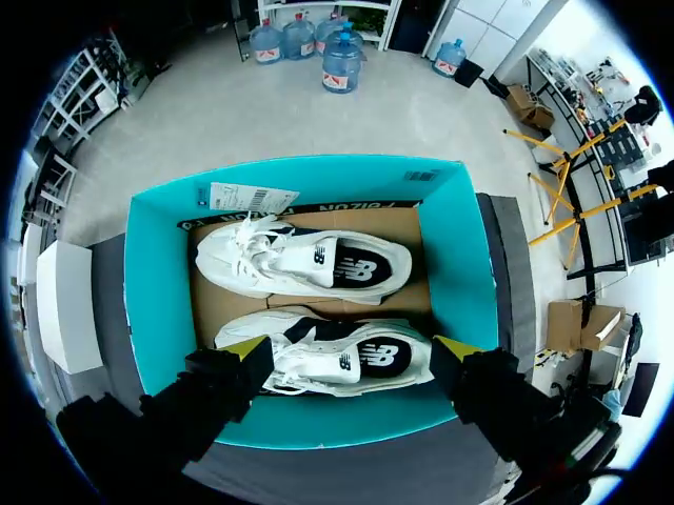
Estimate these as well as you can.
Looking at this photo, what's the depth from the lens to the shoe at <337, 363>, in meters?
0.22 m.
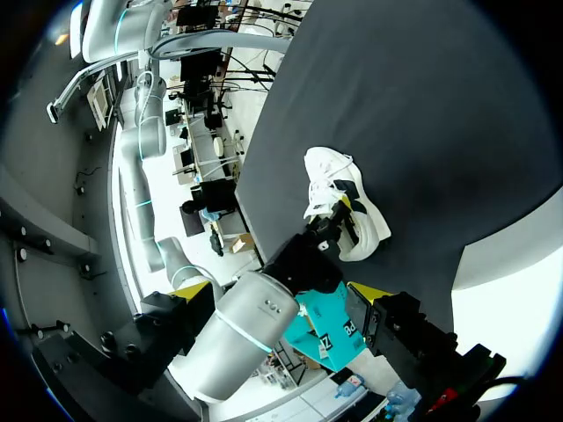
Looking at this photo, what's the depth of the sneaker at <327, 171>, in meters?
0.39 m.
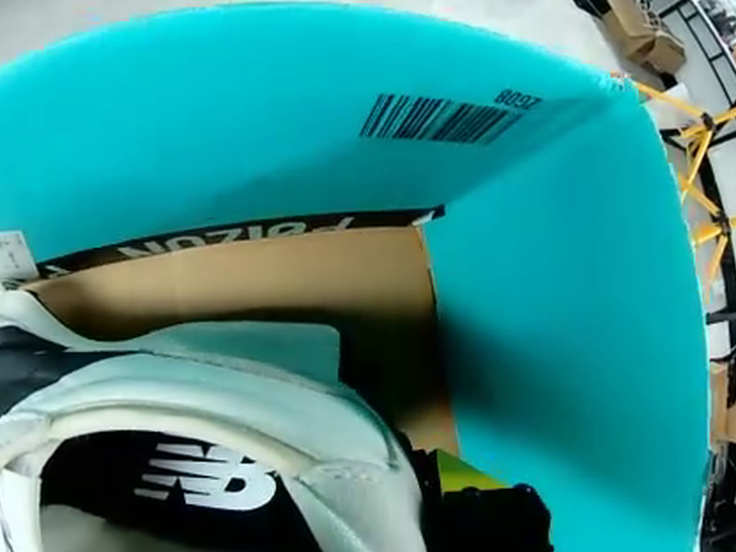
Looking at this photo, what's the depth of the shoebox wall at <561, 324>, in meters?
0.11 m.
